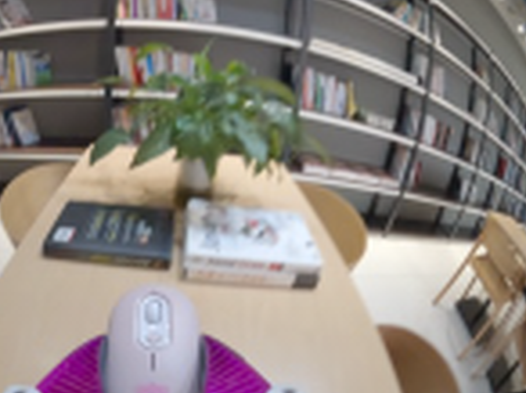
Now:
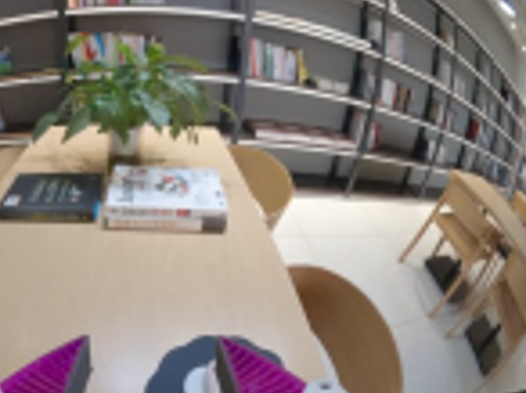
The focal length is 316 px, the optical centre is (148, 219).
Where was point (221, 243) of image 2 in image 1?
[312, 301]
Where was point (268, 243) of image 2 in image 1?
[357, 300]
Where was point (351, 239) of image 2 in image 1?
[389, 281]
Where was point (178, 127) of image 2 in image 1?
[264, 162]
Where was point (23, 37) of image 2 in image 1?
[65, 46]
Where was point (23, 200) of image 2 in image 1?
[77, 235]
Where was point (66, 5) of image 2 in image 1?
[116, 15]
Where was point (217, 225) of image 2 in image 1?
[310, 281]
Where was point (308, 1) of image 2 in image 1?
[358, 31]
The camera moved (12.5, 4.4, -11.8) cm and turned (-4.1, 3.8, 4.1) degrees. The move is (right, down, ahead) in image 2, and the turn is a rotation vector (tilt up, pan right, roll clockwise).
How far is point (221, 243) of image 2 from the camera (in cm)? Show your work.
Same point in image 1: (312, 301)
Lens distortion: too large to triangulate
Depth by eye ~ 66.1 cm
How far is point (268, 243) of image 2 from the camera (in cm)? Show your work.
Same point in image 1: (357, 300)
Lens distortion: too large to triangulate
Depth by eye ~ 66.2 cm
